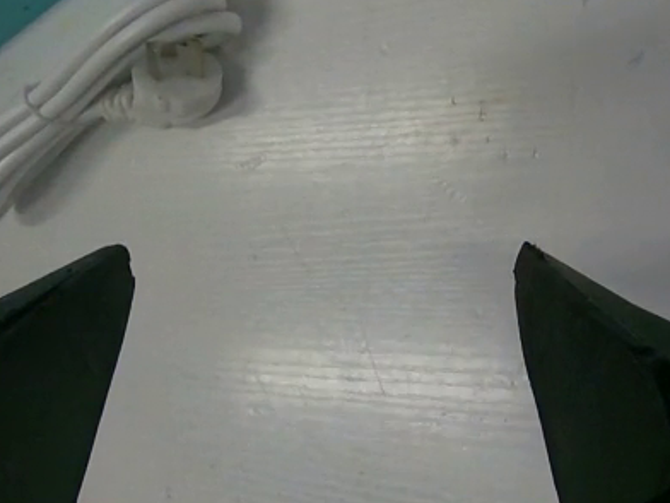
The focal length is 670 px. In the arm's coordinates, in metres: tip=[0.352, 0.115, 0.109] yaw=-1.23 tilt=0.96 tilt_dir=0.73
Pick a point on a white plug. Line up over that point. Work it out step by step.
White plug: at (173, 88)
Where the gripper would land: (461, 230)
Gap right in the picture ≈ -0.105 m
Gap up in the picture ≈ 0.052 m
Picture right, in the arm's axes = (cos(yaw), sin(yaw)) = (cos(-1.23), sin(-1.23)) = (0.334, -0.942)
Picture up, in the arm's axes = (-sin(yaw), cos(yaw)) = (0.942, 0.334)
Move = gap right * picture right + gap up * picture up = -0.105 * (0.334, -0.942) + 0.052 * (0.942, 0.334) = (0.014, 0.116) m
Goal = tip + move = (0.352, 0.115) + (0.014, 0.116) = (0.366, 0.231) m
Length of the move = sqrt(0.014^2 + 0.116^2) = 0.117 m
Lined up before moving (within 0.02 m)? 0.117 >= 0.02, so no
